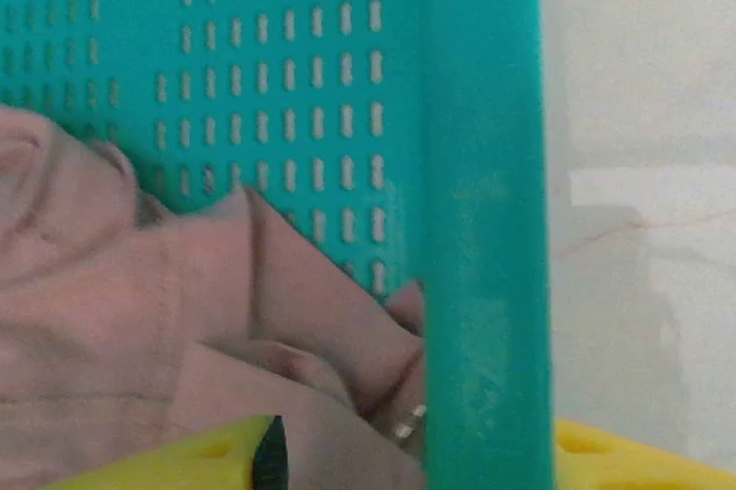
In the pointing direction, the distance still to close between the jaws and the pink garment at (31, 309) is 6.4 centimetres.
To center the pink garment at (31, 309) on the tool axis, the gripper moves 9.3 centimetres to the left and 2.0 centimetres down.
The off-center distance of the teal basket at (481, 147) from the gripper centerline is 0.8 centimetres to the right.
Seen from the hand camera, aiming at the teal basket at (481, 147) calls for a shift up.
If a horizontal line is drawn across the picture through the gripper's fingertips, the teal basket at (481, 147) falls above it.
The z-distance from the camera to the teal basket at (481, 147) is 6.5 centimetres.
